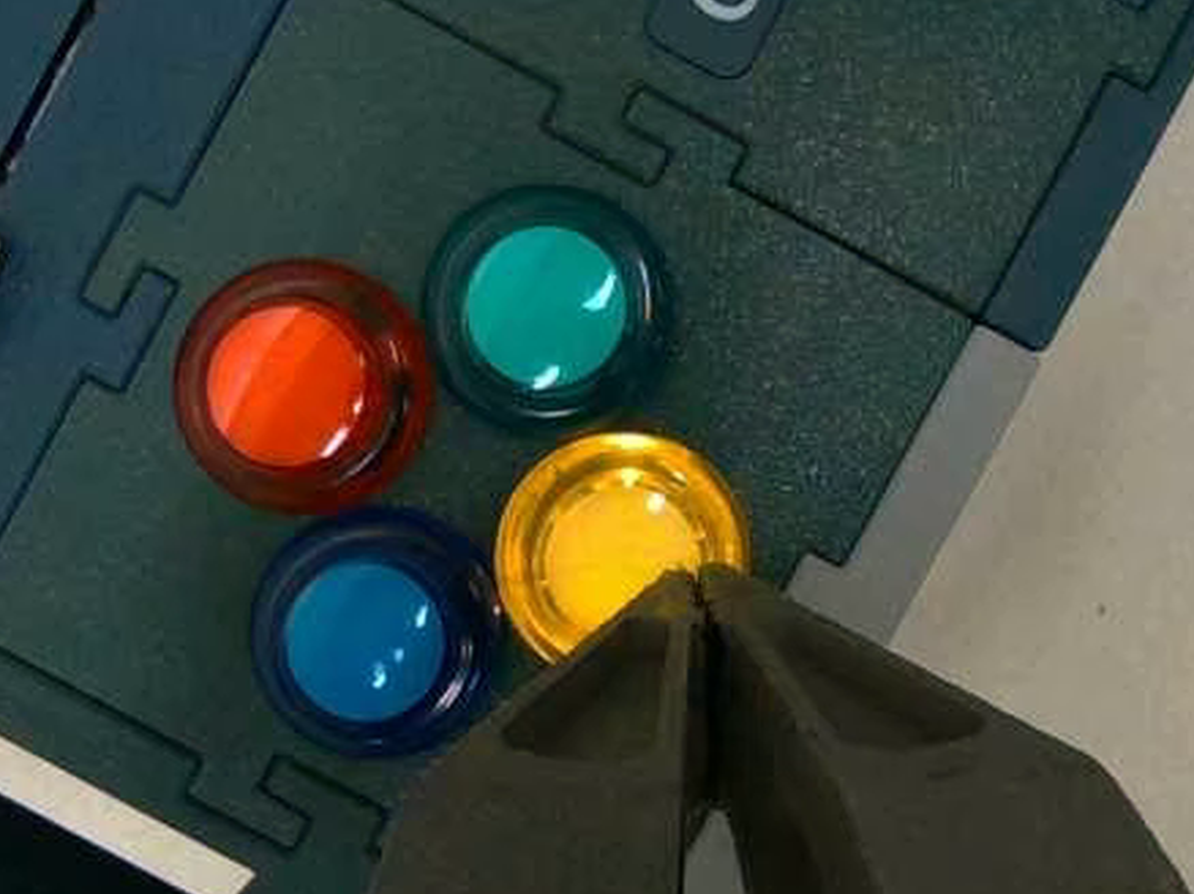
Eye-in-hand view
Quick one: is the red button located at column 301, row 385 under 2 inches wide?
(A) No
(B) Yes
B

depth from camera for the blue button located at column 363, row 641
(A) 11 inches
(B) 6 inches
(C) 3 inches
B

